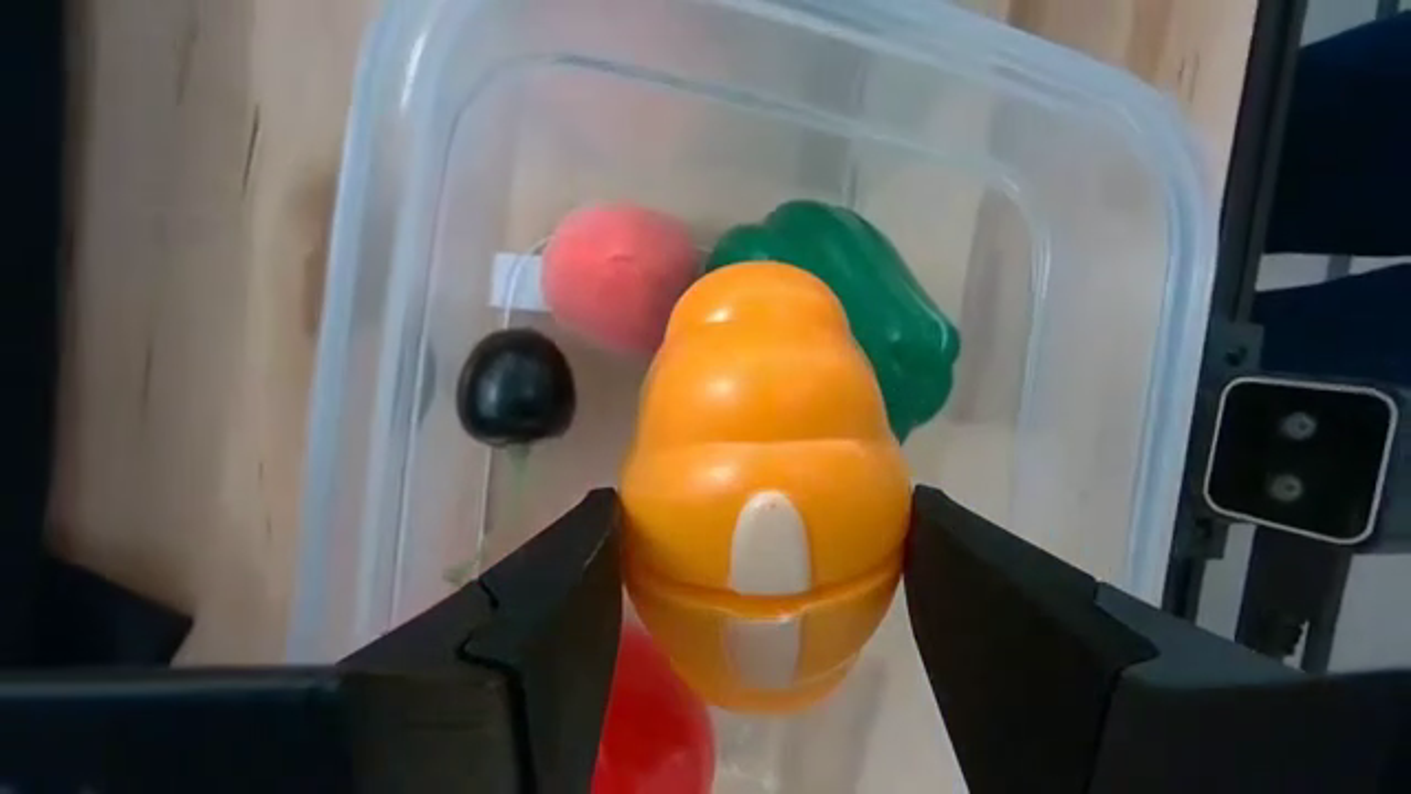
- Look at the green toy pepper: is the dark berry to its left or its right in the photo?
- left
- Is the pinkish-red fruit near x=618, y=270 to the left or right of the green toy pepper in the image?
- left
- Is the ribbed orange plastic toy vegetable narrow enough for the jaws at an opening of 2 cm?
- no
